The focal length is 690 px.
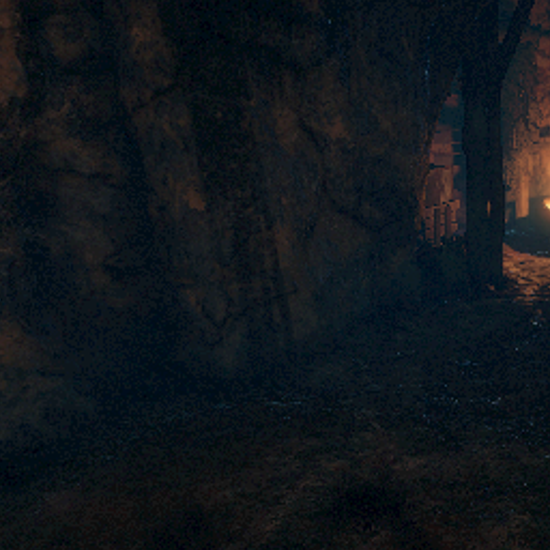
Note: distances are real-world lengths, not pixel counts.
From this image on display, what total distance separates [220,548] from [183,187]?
4100 millimetres

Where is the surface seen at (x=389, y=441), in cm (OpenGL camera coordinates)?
(98, -142, -568)

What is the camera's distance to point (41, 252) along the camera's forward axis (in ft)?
26.5

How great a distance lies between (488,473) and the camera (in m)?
5.03

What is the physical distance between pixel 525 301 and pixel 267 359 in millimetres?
3880

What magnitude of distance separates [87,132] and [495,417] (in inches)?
206

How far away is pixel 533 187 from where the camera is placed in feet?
49.9

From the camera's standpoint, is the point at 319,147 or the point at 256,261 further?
the point at 319,147

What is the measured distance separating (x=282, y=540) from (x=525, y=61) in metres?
12.0

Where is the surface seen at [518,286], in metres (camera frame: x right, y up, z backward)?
(3.79, -0.17, -10.34)

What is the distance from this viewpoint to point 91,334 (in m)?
8.27

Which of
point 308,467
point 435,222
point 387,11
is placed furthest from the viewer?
point 435,222

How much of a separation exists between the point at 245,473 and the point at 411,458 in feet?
4.40

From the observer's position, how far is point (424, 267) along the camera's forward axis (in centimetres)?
1111

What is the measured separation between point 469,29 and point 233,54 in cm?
382

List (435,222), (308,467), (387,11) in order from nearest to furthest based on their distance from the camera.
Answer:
(308,467) < (387,11) < (435,222)

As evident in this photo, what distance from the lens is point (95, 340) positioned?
8.27 metres

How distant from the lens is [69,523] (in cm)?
516

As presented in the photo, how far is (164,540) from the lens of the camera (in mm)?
4819

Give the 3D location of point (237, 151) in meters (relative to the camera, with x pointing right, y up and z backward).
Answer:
(-0.33, 1.22, -7.64)

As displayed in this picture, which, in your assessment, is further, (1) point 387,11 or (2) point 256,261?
(1) point 387,11

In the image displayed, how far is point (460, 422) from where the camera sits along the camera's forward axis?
6002mm

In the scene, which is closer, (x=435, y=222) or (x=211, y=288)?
(x=211, y=288)
